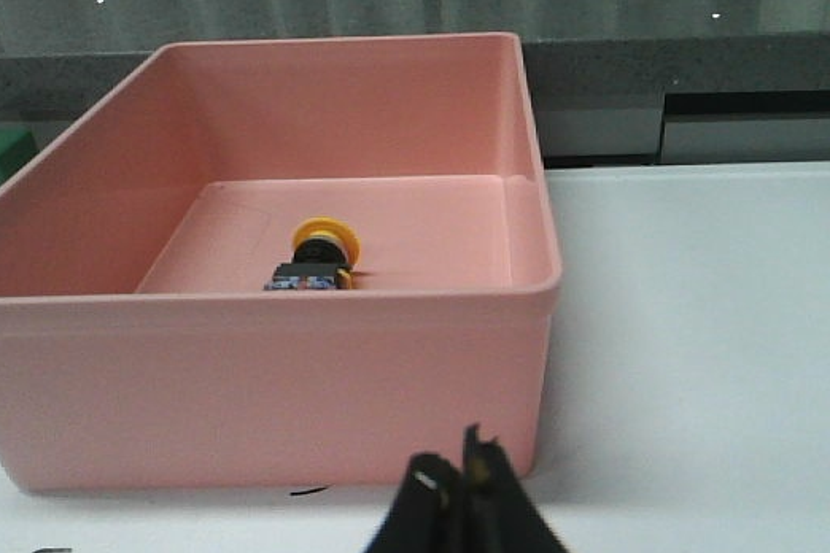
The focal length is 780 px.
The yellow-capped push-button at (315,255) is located 32 centimeters from the end effector's fingertips.
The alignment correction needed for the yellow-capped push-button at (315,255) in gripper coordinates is 8 centimeters to the left and 6 centimeters down.
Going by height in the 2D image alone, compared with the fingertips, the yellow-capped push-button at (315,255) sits higher.
